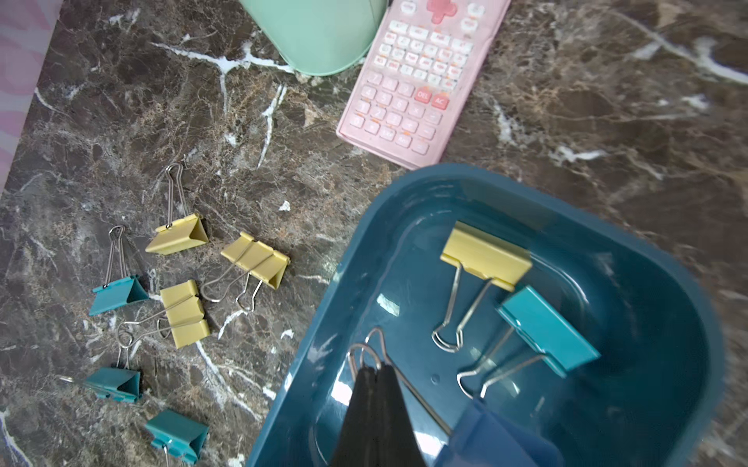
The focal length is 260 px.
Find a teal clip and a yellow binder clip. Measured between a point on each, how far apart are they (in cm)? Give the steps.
Teal clip: pixel (180, 435), depth ≈ 22.8 cm
Yellow binder clip: pixel (476, 251), depth ≈ 17.5 cm
Gap across the image ≈ 28.1 cm
Depth gap = 22.8 - 17.5 = 5.3 cm
Total distance = sqrt(gap across the image^2 + depth gap^2) = sqrt(28.1^2 + 5.3^2) = 28.6 cm
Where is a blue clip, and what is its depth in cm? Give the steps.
Pixel: (115, 383)
Opposite edges: (85, 379), (139, 387)
Span in the image = sqrt((139 - 85)^2 + (387 - 379)^2) = 55 px
Physical span ≈ 5.1 cm
Distance from the camera = focal length * physical span / span in the image = 260 * 5.1 / 55 = 24.1 cm
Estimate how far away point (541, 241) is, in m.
0.17
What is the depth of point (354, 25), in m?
0.19
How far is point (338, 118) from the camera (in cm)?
21.9
